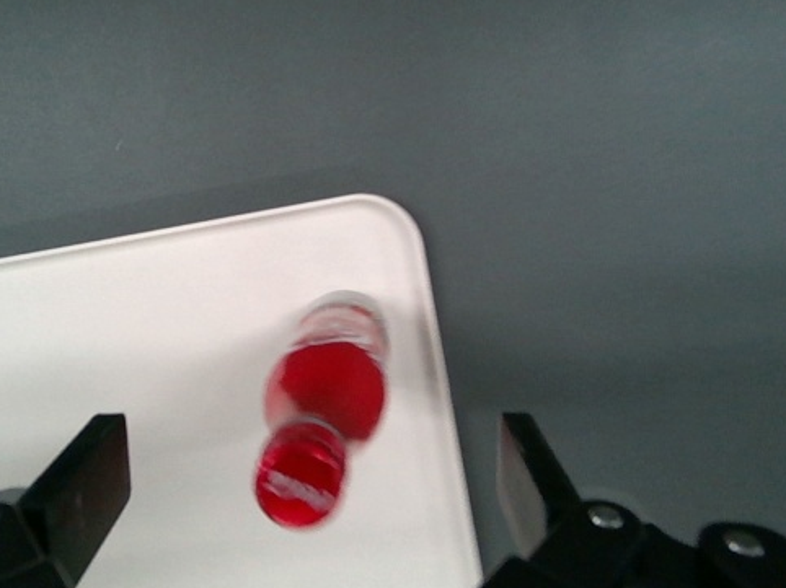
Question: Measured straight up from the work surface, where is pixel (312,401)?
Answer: Its height is 13.3 centimetres.

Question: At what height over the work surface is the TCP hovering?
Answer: The drop is 20.7 centimetres.

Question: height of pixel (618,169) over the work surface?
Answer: Its height is 0.0 centimetres.

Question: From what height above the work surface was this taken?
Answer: The camera is at 35.8 centimetres.

